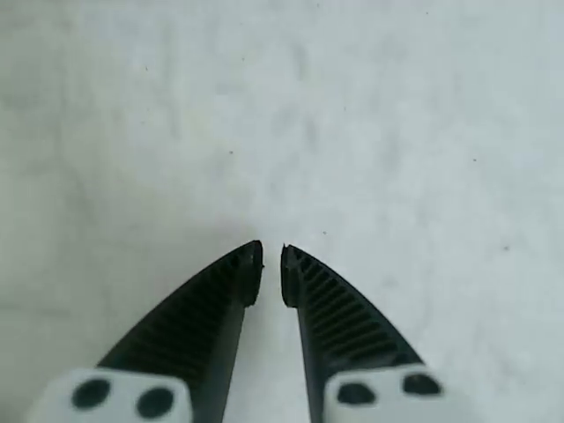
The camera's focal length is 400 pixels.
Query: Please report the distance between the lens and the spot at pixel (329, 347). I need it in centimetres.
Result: 9.2 cm
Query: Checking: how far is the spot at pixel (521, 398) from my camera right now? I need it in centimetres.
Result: 14.3 cm
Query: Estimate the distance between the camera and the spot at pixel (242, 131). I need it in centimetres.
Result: 14.9 cm
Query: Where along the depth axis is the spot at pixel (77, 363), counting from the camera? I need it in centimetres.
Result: 13.2 cm
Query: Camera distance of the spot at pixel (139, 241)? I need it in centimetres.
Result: 14.0 cm
